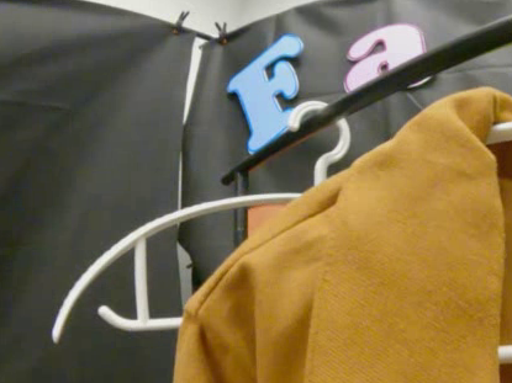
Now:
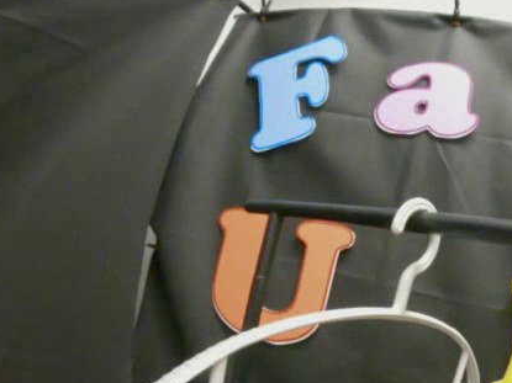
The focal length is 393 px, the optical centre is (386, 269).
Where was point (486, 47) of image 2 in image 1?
[424, 0]
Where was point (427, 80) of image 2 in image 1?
[381, 44]
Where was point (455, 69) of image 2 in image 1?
[403, 27]
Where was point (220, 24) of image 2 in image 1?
[187, 56]
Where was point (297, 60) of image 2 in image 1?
[264, 65]
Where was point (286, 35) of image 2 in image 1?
[249, 47]
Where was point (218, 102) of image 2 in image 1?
[209, 123]
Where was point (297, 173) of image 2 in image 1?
[295, 159]
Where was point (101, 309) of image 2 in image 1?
hidden
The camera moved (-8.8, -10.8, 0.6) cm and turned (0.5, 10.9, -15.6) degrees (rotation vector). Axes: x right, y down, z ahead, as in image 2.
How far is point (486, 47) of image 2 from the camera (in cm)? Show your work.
Match in image 1: (424, 0)
Lens distortion: too large to triangulate
Estimated depth ≈ 75.1 cm
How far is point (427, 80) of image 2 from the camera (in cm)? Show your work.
Match in image 1: (381, 44)
Lens distortion: too large to triangulate
Estimated depth ≈ 76.0 cm
